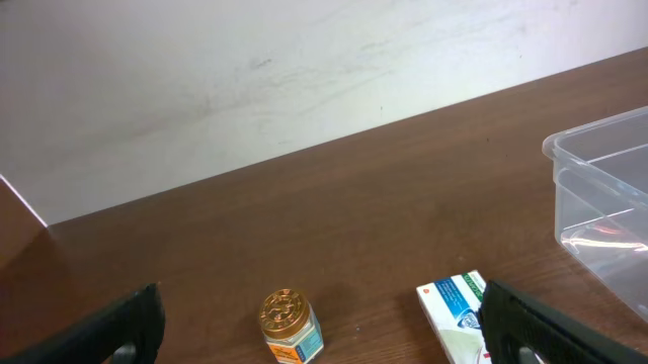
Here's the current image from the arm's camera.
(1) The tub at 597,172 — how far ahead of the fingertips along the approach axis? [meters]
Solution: 0.138
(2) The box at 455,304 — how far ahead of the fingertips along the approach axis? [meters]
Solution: 0.105
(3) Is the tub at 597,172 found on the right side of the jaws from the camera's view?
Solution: yes
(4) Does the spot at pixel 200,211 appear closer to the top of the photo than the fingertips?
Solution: yes
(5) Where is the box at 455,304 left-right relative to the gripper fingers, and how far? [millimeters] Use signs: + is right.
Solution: 96
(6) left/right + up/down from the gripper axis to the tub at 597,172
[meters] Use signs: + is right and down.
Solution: [0.192, 0.021]
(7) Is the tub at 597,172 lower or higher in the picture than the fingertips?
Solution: higher
